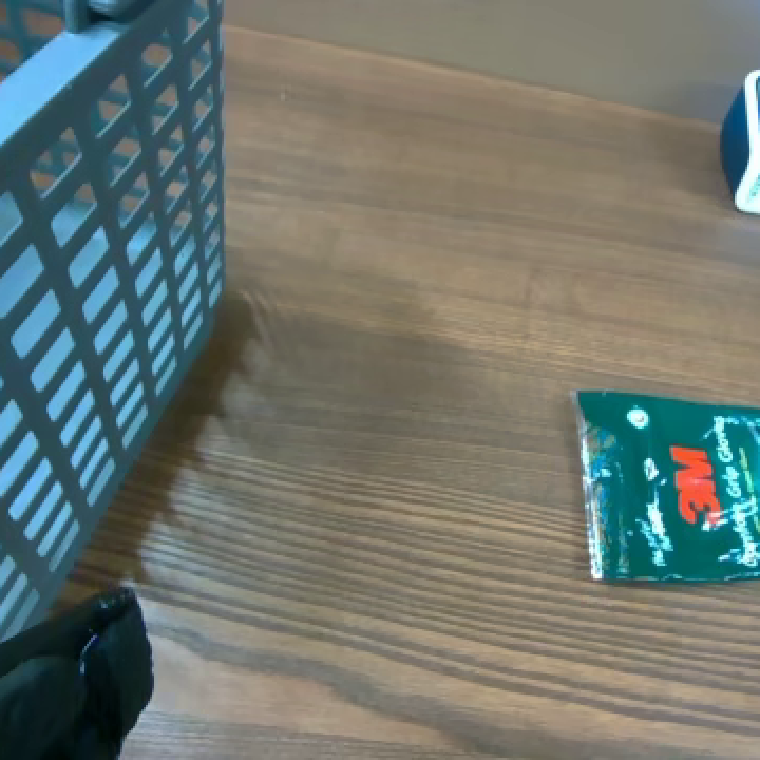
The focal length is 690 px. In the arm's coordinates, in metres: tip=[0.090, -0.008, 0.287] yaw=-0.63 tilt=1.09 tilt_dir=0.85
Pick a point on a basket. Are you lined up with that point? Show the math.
Basket: at (17, 220)
Going straight down, the gripper lands: below the image
Error right in the image ≈ -0.149 m
Error up in the image ≈ 0.155 m
Image right, in the arm's axes = (cos(yaw), sin(yaw)) = (cos(-0.63), sin(-0.63)) = (0.808, -0.589)
Image up, in the arm's axes = (-sin(yaw), cos(yaw)) = (0.589, 0.808)
Move = error right · image right + error up · image up = -0.149 · (0.808, -0.589) + 0.155 · (0.589, 0.808) = (-0.029, 0.213) m
New position = tip + move = (0.090, -0.008) + (-0.029, 0.213) = (0.061, 0.205) m
Distance to move = √((-0.029)² + 0.213²) = 0.215 m
Lined up (within 0.02 m)? 0.215 ≥ 0.02, so no
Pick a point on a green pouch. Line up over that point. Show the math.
Green pouch: at (739, 492)
Going straight down, the gripper lands: below the image
Error right in the image ≈ 0.227 m
Error up in the image ≈ 0.181 m
Image right, in the arm's axes = (cos(yaw), sin(yaw)) = (cos(-0.63), sin(-0.63)) = (0.808, -0.589)
Image up, in the arm's axes = (-sin(yaw), cos(yaw)) = (0.589, 0.808)
Move = error right · image right + error up · image up = 0.227 · (0.808, -0.589) + 0.181 · (0.589, 0.808) = (0.290, 0.013) m
New position = tip + move = (0.090, -0.008) + (0.290, 0.013) = (0.380, 0.005) m
Distance to move = √(0.290² + 0.013²) = 0.290 m
Lined up already (within 0.02 m)? 0.290 ≥ 0.02, so no
